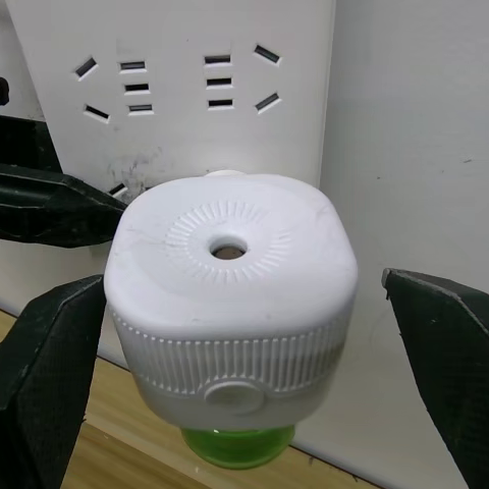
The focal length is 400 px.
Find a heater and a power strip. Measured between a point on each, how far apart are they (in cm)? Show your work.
Heater: at (232, 284), depth ≈ 8.3 cm
Power strip: at (182, 92), depth ≈ 11.4 cm
Difference across the image ≈ 5.4 cm
Depth difference = 11.4 − 8.3 = 3.1 cm
Distance = √(difference across the image² + depth difference²) = √(5.4² + 3.1²) = 6.2 cm
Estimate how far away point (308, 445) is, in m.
0.341
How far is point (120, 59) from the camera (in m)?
0.108
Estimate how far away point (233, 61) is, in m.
0.107
